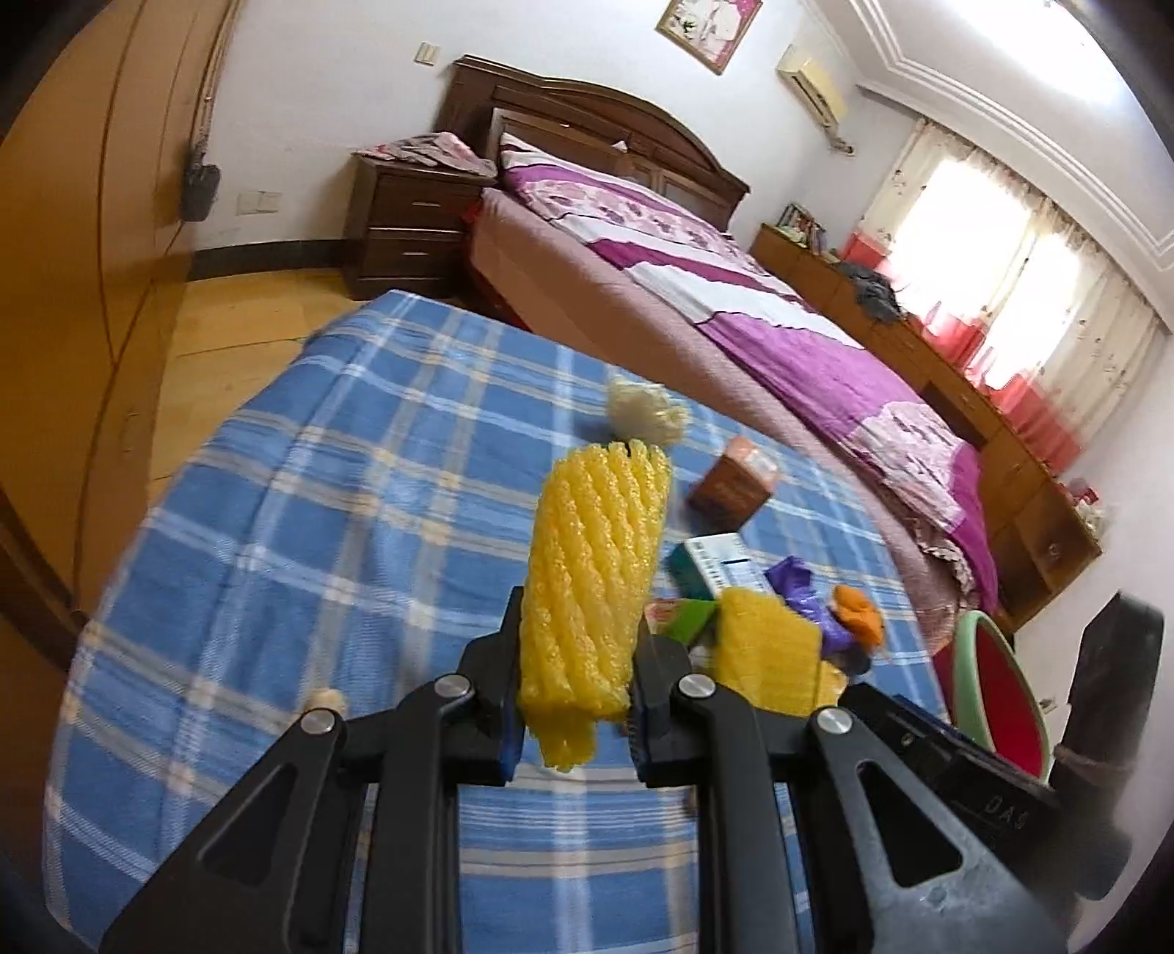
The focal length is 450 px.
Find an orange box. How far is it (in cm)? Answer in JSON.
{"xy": [739, 481], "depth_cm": 29.0}
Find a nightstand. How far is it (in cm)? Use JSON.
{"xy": [405, 230], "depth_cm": 129.2}
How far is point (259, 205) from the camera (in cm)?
110.4
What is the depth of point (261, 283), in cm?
125.1
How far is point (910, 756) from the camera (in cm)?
11.0
